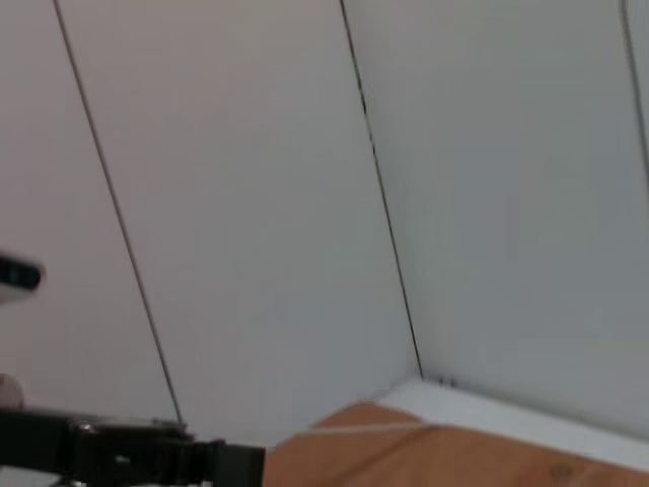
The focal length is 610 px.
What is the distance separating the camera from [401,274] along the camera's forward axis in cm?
103.7

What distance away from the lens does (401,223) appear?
3.277ft

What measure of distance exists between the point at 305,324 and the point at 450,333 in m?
0.23

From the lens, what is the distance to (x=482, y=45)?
0.77 meters

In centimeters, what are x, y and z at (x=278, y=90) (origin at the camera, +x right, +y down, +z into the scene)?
(-7.7, -22.4, 89.2)

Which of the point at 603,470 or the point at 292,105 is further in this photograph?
the point at 292,105

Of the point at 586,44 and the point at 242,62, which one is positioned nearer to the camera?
the point at 586,44

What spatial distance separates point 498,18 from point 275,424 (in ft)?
2.09

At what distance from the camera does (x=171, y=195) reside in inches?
32.02

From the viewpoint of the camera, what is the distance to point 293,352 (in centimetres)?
93.2

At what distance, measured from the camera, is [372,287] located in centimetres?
100.8

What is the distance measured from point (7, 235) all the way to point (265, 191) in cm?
33.5

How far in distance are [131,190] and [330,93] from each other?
33.8 cm

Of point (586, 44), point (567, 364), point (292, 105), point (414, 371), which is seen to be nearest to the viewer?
point (586, 44)

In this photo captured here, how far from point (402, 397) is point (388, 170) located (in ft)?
1.19

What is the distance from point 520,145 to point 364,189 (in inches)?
11.31

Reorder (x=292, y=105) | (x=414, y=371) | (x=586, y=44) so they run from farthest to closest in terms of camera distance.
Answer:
(x=414, y=371) → (x=292, y=105) → (x=586, y=44)

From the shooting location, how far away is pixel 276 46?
2.912 feet

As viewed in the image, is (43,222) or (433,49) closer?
(43,222)

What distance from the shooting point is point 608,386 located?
763 millimetres

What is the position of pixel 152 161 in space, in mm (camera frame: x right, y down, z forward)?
(-231, -108, 797)

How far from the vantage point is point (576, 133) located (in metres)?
0.70

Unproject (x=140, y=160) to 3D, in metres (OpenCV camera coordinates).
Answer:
(-0.244, -0.108, 0.789)
